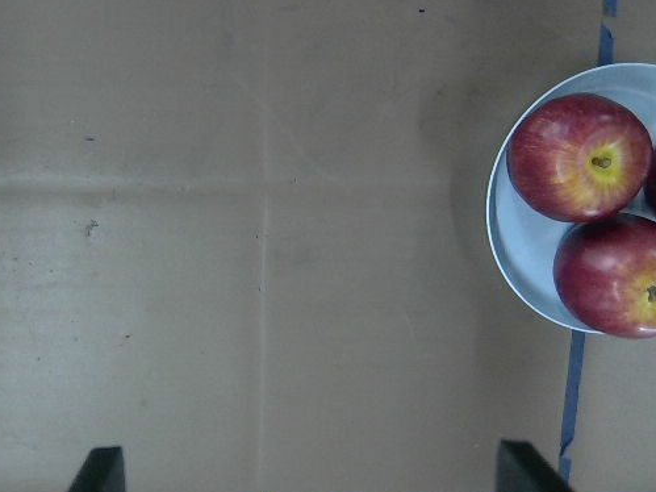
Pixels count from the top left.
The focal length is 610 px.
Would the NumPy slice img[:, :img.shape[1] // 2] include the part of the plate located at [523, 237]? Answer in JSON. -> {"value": "no"}
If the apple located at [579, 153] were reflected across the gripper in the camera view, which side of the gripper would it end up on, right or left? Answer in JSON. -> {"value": "left"}
